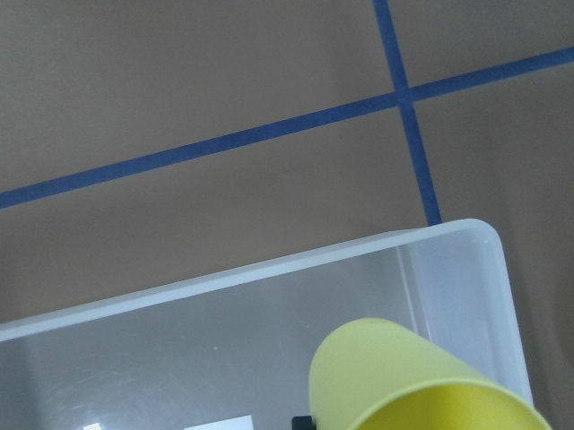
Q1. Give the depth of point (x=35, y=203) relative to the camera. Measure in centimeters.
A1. 27.5 centimeters

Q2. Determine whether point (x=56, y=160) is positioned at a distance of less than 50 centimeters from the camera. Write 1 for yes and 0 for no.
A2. 1

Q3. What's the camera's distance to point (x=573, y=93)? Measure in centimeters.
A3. 28.7 centimeters

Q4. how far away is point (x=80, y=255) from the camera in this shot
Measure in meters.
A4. 0.276 meters

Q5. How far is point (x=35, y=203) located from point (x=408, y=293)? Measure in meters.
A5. 0.255 meters

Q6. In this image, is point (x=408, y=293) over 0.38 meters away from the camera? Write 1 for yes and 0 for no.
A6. 0

